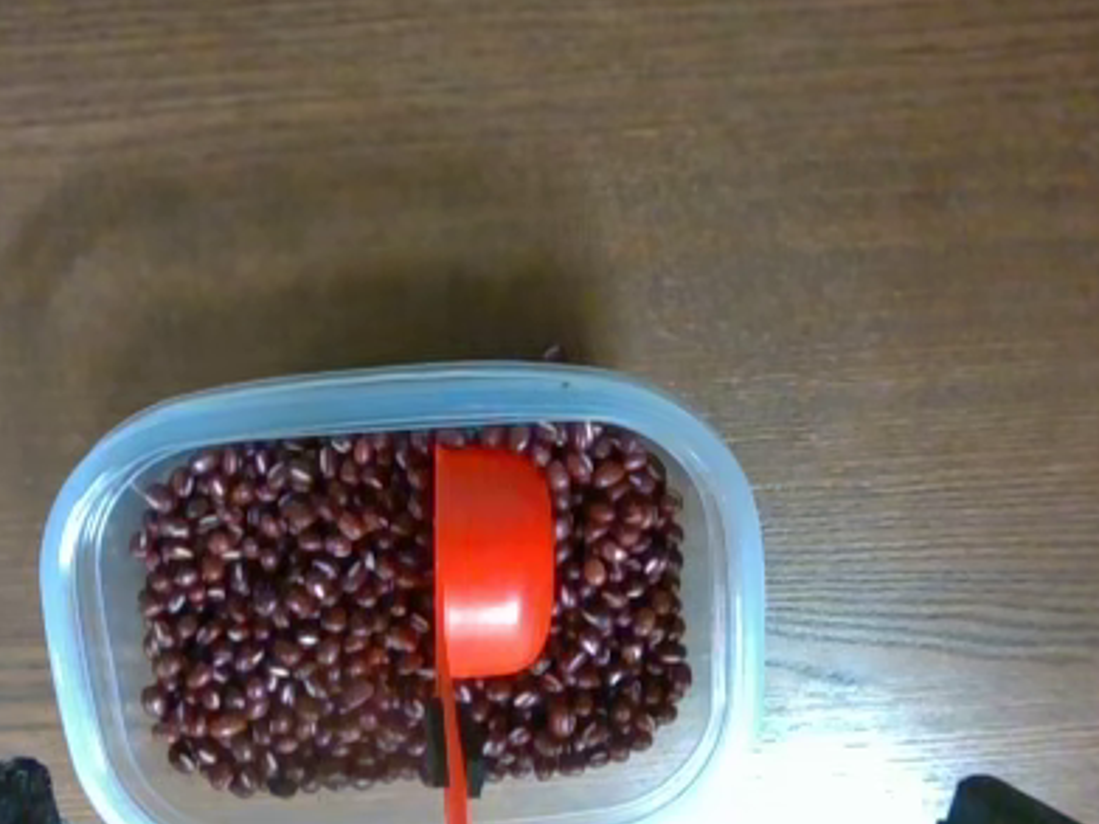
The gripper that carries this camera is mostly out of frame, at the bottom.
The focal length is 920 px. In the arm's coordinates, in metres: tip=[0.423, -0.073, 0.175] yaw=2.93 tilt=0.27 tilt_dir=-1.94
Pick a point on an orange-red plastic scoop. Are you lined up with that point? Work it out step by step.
Orange-red plastic scoop: pixel (496, 513)
Where the gripper would land: (489, 558)
Offset right in the picture ≈ 0.002 m
Offset up in the picture ≈ 0.010 m
Picture right, in the arm's axes = (cos(yaw), sin(yaw)) = (cos(2.93), sin(2.93)) = (-0.978, 0.210)
Picture up, in the arm's axes = (-sin(yaw), cos(yaw)) = (-0.210, -0.978)
Move = offset right × picture right + offset up × picture up = 0.002 × (-0.978, 0.210) + 0.010 × (-0.210, -0.978) = (-0.004, -0.009) m
Target = tip + move = (0.423, -0.073) + (-0.004, -0.009) = (0.419, -0.082) m
Distance to move = √((-0.004)² + (-0.009)²) = 0.010 m
Lined up (within 0.02 m)? 0.010 < 0.02, so yes
